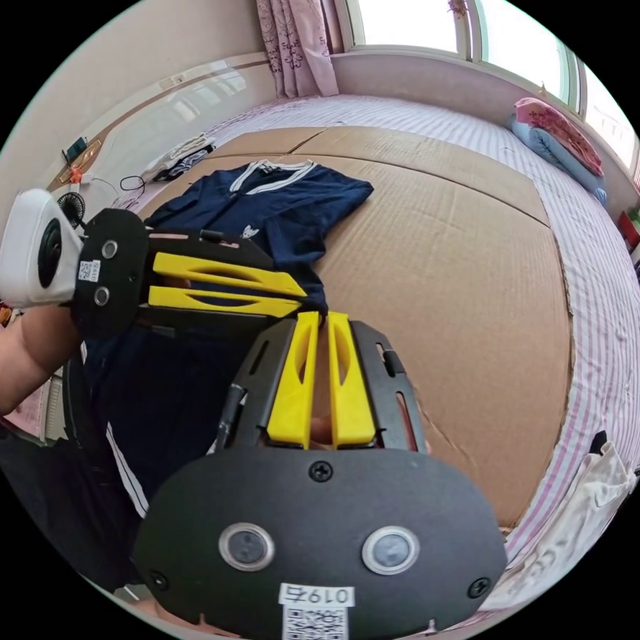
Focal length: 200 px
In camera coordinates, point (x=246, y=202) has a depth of 46 centimetres.
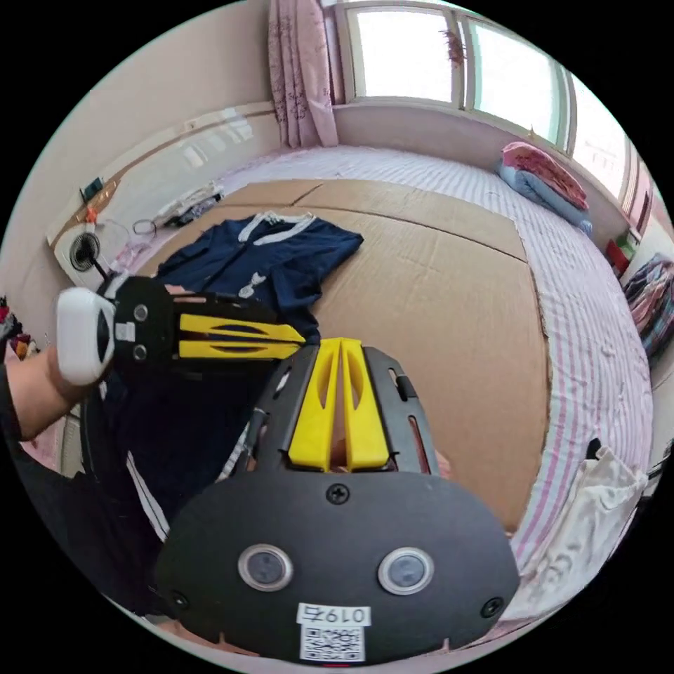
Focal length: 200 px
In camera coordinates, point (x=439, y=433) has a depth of 25 centimetres.
